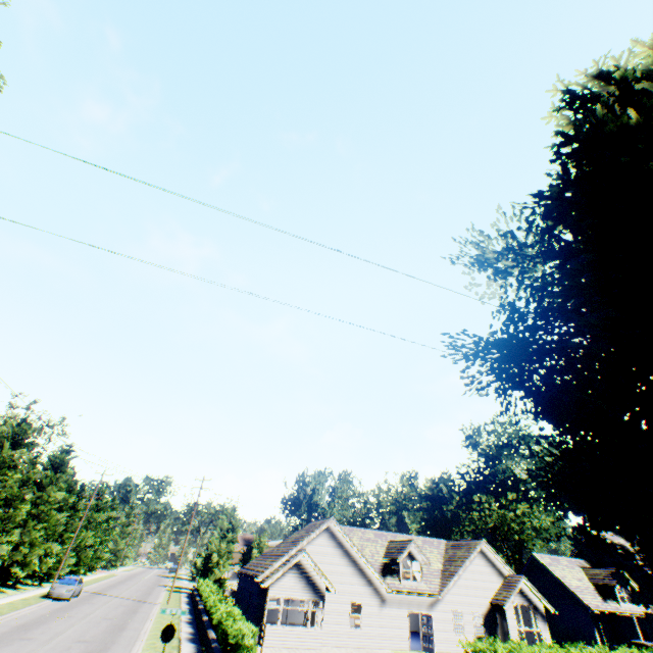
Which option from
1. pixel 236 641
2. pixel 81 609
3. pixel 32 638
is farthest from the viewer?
pixel 81 609

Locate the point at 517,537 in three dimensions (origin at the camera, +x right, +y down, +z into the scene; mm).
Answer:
(32996, 36339, 56312)

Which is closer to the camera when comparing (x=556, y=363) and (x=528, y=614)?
(x=556, y=363)

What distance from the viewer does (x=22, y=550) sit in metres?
28.5

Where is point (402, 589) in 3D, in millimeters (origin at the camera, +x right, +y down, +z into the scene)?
(6079, 21010, 26109)

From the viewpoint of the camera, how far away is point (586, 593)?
107 ft

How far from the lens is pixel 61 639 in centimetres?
1775

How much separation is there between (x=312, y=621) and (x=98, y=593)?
2659cm

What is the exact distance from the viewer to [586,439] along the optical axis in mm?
7684

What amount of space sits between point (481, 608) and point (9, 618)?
113ft

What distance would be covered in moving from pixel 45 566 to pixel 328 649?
3208 cm

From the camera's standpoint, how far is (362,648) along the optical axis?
23.2 m

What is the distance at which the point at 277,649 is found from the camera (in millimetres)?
20469

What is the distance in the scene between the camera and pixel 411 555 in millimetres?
28062

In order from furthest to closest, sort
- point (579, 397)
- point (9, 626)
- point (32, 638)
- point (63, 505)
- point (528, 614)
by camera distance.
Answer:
point (63, 505) > point (528, 614) > point (9, 626) > point (32, 638) > point (579, 397)

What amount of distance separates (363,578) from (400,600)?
3415 millimetres

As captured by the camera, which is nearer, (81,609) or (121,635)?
(121,635)

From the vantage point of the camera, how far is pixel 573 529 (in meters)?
6.23

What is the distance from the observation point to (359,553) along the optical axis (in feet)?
86.0

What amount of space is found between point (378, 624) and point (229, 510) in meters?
59.2

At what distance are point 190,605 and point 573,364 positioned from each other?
4295cm

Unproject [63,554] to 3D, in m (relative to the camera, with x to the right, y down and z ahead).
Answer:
(-33.72, 29.27, 41.91)
